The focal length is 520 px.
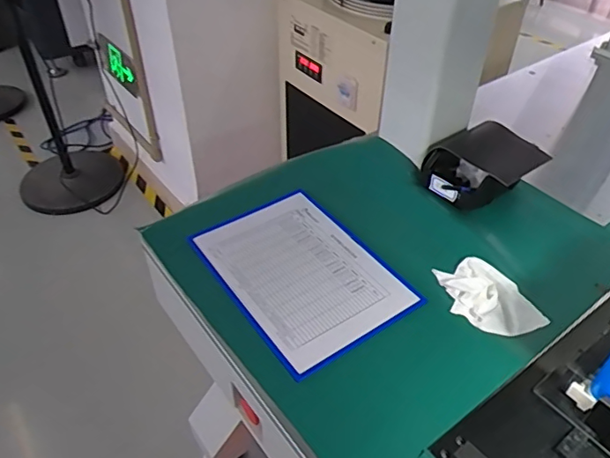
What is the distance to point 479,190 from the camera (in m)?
0.850

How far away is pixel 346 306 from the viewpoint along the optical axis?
0.719 meters

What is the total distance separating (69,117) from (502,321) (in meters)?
2.158

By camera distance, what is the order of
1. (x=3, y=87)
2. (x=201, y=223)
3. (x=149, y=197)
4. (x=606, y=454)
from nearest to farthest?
(x=606, y=454), (x=201, y=223), (x=149, y=197), (x=3, y=87)

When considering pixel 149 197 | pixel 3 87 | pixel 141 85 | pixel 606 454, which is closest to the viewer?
pixel 606 454

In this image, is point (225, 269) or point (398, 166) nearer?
point (225, 269)

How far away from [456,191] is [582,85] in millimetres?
789

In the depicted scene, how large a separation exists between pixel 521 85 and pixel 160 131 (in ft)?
3.703

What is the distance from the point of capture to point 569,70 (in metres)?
1.353

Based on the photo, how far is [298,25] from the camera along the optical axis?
1.416 m

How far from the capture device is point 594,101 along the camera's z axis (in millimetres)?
1386

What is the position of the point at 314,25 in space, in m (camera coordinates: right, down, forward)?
(0.024, -0.531, 1.364)

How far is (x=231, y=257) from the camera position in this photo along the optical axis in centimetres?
79.1

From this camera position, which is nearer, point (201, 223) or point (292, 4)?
point (201, 223)

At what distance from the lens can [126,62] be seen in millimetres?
1768

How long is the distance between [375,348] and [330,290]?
0.361 ft

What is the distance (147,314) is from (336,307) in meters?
1.422

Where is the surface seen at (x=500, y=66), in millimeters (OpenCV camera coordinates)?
(551, -459, 1479)

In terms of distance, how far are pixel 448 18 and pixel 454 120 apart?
7.21 inches

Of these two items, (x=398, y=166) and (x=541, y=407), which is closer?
(x=541, y=407)

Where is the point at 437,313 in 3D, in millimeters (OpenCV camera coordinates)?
(181, 115, 715)

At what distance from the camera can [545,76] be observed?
1.288m

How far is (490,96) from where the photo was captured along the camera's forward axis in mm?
1256
